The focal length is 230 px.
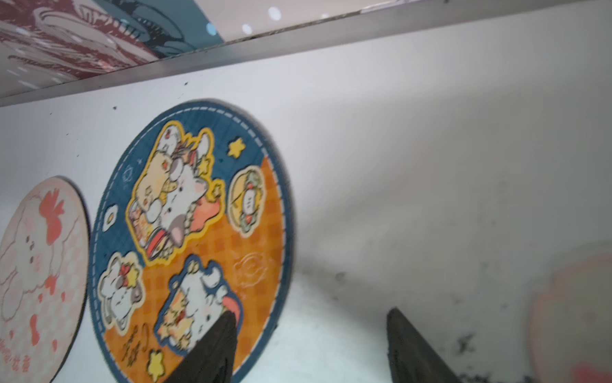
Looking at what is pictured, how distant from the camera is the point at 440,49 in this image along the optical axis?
0.11 meters

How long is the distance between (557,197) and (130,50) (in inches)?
13.10

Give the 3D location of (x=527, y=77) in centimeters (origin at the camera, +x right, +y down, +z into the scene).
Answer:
(8.9, -4.3, 9.1)

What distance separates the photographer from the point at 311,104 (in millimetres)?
130

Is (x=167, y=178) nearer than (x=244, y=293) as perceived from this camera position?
No

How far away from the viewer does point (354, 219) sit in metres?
0.11

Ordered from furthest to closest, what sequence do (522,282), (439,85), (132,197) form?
(132,197) → (439,85) → (522,282)

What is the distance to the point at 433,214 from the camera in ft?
0.32

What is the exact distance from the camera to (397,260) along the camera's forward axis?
9.9 centimetres

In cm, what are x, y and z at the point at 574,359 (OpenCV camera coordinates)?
(8.7, 5.1, 7.3)

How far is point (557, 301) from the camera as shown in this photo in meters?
0.08

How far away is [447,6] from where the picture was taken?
0.12 meters

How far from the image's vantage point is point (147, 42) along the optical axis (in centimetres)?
21.7

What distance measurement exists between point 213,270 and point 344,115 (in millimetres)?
110

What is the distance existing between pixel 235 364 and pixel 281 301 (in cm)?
4.1

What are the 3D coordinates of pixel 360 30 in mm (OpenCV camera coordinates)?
(33, -91, 140)

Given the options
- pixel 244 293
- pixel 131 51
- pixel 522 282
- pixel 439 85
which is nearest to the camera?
pixel 522 282

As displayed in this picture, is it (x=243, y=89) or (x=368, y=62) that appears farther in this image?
(x=243, y=89)

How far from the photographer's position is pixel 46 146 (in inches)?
10.19

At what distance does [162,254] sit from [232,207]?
0.06m

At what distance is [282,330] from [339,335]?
30 millimetres

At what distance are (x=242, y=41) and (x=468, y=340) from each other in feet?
0.75
